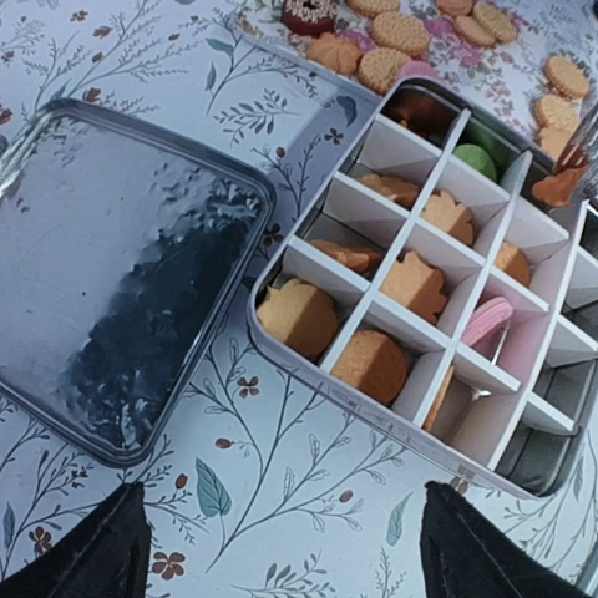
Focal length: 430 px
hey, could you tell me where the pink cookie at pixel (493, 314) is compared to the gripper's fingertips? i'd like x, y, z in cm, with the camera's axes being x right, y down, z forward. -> (10.4, -4.1, 10.0)
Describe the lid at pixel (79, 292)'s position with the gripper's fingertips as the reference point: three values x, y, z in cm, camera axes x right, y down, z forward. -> (-11.7, -5.2, 12.9)
